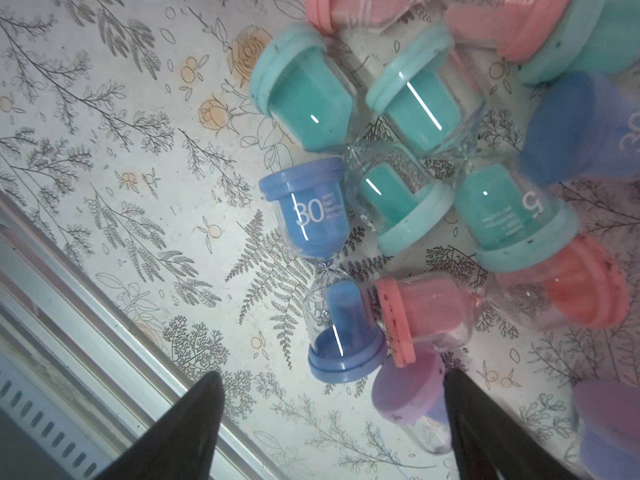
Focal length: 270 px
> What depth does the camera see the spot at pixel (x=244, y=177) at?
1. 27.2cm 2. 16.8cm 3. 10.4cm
2.
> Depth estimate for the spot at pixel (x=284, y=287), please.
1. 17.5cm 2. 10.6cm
1.
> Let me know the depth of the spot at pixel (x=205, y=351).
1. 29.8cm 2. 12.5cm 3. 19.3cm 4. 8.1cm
3.
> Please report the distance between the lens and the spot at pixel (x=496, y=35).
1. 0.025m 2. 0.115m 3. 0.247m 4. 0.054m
2.
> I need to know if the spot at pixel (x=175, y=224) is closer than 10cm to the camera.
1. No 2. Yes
1.
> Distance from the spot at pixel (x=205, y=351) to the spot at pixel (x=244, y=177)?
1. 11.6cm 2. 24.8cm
1.
